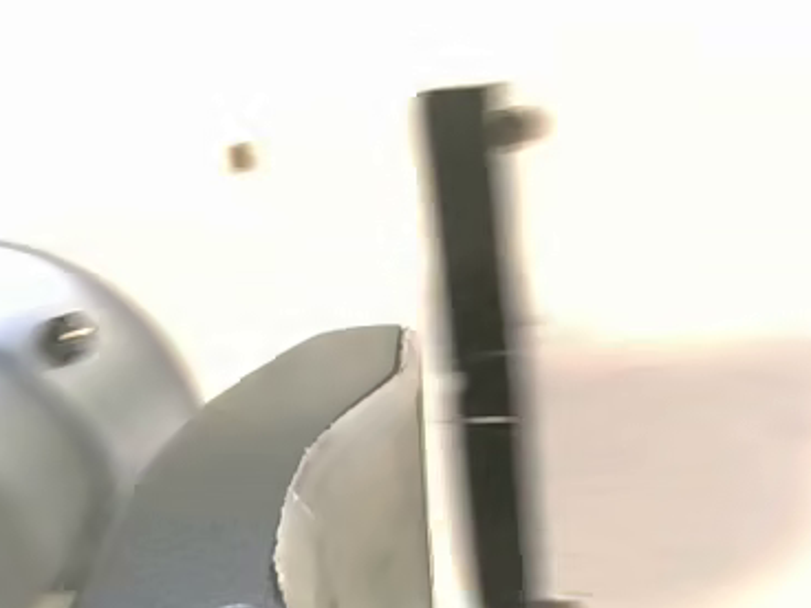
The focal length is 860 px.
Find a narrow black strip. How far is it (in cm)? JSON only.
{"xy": [463, 172], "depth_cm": 19.3}
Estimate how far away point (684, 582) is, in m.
0.239
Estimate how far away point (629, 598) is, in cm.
24.4
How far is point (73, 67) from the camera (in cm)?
19.2
